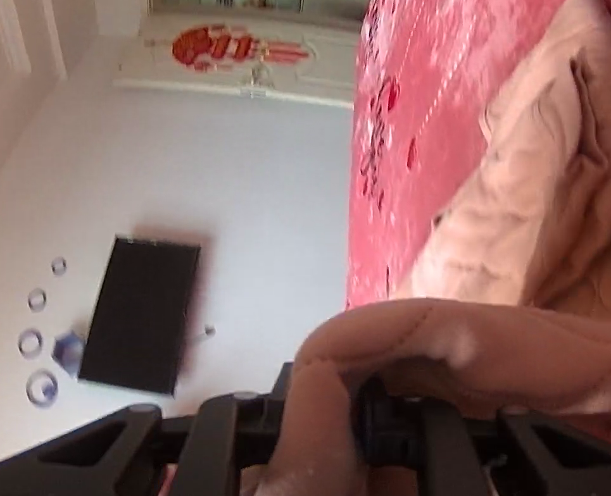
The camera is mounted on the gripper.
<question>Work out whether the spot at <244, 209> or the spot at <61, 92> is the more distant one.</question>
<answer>The spot at <61, 92></answer>
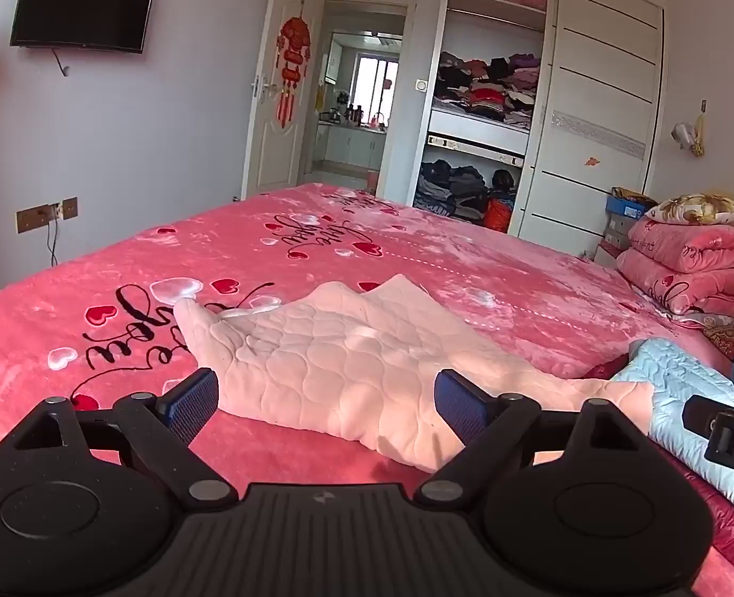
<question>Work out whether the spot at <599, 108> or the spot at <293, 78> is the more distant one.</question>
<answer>The spot at <293, 78></answer>
